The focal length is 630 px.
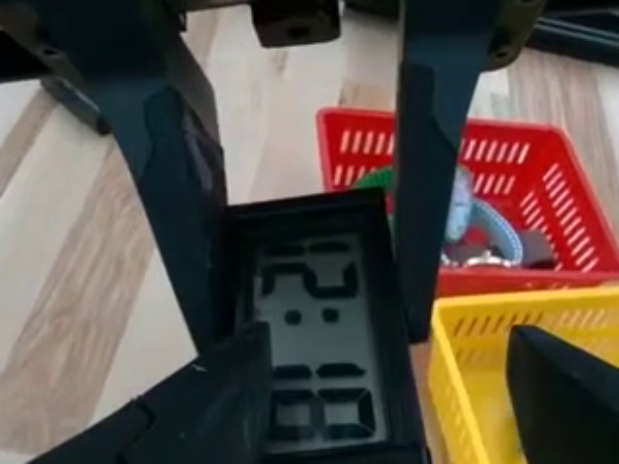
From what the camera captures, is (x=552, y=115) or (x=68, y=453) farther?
(x=552, y=115)

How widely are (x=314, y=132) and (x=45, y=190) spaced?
0.172 metres

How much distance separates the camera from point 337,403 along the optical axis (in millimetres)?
105

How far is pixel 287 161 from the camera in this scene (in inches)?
15.92

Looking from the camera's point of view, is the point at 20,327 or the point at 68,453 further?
the point at 20,327

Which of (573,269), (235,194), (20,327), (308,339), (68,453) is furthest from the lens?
(235,194)

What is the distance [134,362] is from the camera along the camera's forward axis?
0.991ft

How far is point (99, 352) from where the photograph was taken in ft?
0.992

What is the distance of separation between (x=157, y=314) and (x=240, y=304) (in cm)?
20.8

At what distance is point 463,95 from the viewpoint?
115mm

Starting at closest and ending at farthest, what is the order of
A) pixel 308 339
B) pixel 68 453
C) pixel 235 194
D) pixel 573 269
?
1. pixel 68 453
2. pixel 308 339
3. pixel 573 269
4. pixel 235 194

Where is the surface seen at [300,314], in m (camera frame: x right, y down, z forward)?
(-0.002, 0.016, 0.120)

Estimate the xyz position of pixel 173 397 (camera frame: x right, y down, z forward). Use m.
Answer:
(-0.016, 0.020, 0.076)

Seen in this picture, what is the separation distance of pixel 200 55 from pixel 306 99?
0.086m

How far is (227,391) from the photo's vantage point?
7.8cm

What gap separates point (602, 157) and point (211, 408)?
454 mm

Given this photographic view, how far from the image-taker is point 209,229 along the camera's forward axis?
125 millimetres

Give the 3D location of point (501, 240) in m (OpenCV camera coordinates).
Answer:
(0.106, 0.005, 0.342)

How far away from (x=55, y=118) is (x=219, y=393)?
0.364 meters

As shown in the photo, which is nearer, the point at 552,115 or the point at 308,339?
the point at 308,339

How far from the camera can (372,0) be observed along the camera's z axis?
0.524m

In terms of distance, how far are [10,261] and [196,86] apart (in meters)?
0.232

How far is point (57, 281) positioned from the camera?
324mm
